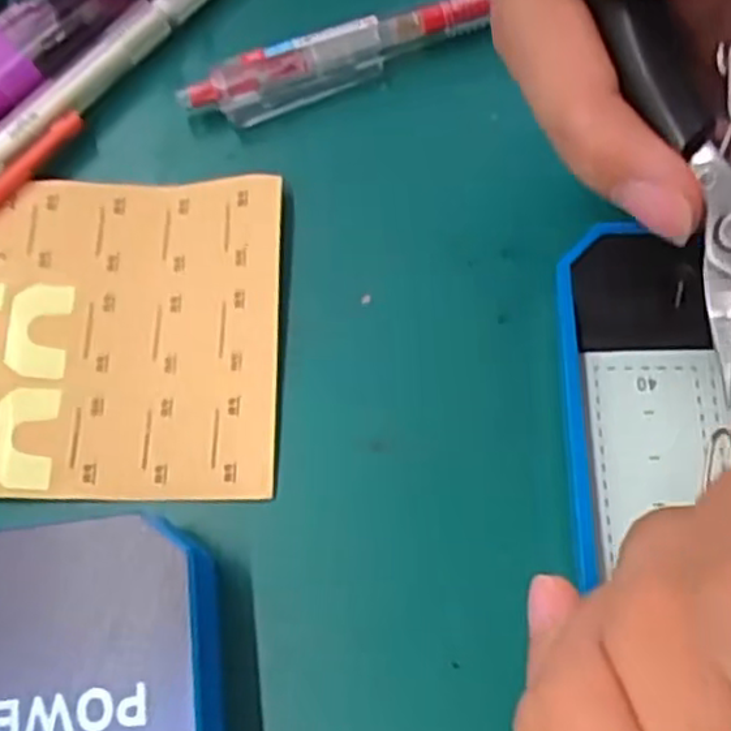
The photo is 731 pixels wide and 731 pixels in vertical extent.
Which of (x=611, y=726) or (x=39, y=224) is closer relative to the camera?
(x=611, y=726)

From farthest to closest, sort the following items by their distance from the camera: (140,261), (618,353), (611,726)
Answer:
(140,261), (618,353), (611,726)

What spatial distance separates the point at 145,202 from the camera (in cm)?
21.3

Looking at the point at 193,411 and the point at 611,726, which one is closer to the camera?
the point at 611,726

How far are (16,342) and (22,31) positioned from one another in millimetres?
84

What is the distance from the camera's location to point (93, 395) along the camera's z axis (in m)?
0.20

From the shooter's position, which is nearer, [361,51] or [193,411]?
[193,411]

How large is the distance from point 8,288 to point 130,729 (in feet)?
0.35

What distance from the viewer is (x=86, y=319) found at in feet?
0.67

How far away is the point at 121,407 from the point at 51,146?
0.230 feet

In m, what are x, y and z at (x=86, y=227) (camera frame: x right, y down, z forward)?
(-0.069, -0.034, 0.211)

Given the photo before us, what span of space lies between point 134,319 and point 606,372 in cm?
11.0

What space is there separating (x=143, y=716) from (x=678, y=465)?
4.64 inches

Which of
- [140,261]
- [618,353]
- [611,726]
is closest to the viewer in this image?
[611,726]

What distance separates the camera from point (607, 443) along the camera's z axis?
0.597 feet

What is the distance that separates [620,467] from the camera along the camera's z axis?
0.591 ft

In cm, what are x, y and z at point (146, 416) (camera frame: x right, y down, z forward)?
(-5.0, 1.2, 19.6)

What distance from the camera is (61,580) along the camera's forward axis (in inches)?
6.45

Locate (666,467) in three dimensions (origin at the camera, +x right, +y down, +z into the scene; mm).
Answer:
(64, 22, 180)

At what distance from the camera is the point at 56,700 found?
0.515ft

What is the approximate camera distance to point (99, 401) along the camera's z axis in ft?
0.65

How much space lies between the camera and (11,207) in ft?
0.69

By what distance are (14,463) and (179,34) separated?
119 mm
